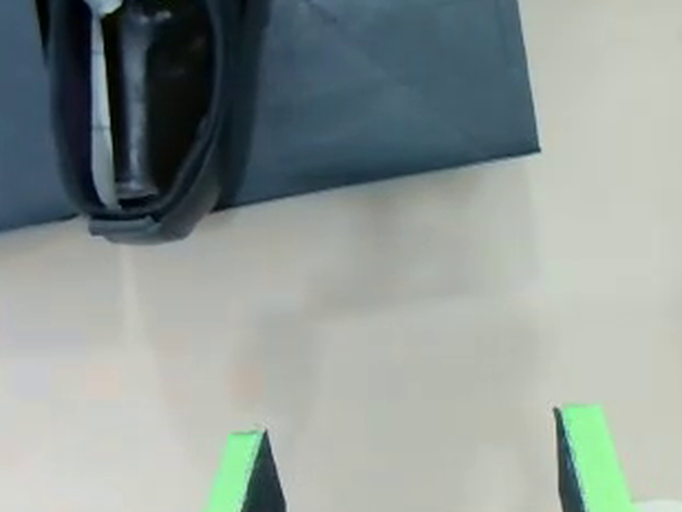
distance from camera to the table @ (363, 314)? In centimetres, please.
43.0 centimetres
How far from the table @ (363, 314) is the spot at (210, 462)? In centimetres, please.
11.9 centimetres
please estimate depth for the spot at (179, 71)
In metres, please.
0.326 metres
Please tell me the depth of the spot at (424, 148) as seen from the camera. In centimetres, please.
36.7 centimetres
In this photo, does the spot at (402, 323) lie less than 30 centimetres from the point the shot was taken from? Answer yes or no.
no
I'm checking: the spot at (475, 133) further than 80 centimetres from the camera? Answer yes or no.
no
